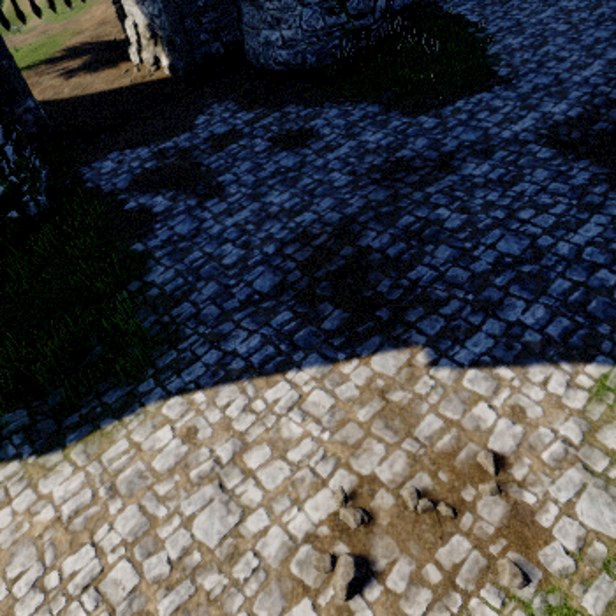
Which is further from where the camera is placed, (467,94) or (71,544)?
(467,94)

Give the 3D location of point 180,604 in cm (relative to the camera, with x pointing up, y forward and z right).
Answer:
(-279, 612, -123)

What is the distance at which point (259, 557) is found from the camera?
6246 mm

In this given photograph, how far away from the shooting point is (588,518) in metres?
5.81

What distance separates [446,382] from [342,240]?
3344 mm

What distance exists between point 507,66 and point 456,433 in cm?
1037

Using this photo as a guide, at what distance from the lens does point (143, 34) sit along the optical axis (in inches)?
710

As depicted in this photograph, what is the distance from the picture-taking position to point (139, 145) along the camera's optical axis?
14.2 m

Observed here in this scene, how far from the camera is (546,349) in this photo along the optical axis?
712cm

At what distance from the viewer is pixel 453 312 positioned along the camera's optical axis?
7813 millimetres

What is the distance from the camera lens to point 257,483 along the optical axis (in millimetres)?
6793

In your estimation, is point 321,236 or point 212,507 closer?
point 212,507

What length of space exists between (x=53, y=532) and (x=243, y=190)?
7.02m

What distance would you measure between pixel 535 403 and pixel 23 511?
6.14m

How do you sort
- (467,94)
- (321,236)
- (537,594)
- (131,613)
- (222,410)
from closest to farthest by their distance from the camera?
1. (537,594)
2. (131,613)
3. (222,410)
4. (321,236)
5. (467,94)

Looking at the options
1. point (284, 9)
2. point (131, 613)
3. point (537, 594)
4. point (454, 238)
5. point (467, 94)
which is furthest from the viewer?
point (284, 9)

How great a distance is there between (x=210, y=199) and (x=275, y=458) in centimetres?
642

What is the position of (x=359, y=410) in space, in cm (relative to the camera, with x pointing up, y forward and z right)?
(-116, 713, 64)

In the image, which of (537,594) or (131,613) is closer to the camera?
(537,594)

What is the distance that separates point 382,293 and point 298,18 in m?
10.1

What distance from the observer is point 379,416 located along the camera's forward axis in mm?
7010

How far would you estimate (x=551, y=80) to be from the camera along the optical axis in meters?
12.2

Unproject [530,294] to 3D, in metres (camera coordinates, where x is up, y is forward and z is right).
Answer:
(0.24, 7.73, 3.05)
